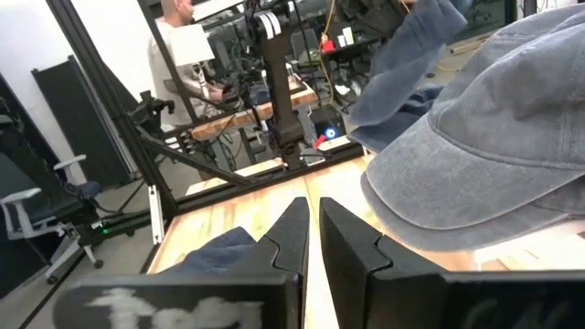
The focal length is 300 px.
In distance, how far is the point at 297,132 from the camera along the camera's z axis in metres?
0.76

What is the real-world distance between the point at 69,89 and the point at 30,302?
232.9cm

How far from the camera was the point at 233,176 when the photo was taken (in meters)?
0.80

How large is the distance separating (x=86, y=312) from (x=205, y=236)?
26.90 inches

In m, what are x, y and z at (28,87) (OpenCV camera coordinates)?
(-3.018, -0.883, 3.373)

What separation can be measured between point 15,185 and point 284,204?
2512mm

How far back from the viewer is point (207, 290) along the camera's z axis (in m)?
0.03

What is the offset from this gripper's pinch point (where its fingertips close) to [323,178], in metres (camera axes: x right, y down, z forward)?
(0.070, 0.018, 0.637)

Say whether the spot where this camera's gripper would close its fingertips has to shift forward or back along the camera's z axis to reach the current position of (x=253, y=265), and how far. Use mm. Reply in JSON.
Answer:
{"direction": "back", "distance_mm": 49}

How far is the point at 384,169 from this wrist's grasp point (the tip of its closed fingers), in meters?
0.18

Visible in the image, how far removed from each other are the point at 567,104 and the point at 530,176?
51mm

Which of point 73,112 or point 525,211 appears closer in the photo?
point 525,211

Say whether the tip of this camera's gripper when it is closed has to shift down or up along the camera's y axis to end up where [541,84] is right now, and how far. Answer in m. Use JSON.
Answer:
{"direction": "up", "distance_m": 0.071}

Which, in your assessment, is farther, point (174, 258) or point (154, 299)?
point (174, 258)

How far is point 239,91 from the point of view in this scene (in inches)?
68.44

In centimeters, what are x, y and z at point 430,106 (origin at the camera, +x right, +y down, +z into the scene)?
(14.7, -6.1, 31.2)

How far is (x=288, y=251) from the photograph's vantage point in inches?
2.60

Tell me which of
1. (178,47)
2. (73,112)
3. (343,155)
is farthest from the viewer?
(73,112)

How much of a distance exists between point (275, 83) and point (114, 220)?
0.62 meters

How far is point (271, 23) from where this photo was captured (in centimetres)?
58.5

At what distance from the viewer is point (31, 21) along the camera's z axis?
329.4 cm

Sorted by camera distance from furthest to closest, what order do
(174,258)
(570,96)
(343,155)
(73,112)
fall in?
(73,112)
(343,155)
(174,258)
(570,96)

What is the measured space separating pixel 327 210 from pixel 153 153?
0.76m

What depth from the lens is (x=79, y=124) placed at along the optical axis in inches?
137.42

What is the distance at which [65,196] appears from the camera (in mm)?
772

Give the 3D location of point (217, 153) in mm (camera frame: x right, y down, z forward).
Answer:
(-475, -65, 1904)

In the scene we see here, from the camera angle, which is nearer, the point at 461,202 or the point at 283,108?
the point at 461,202
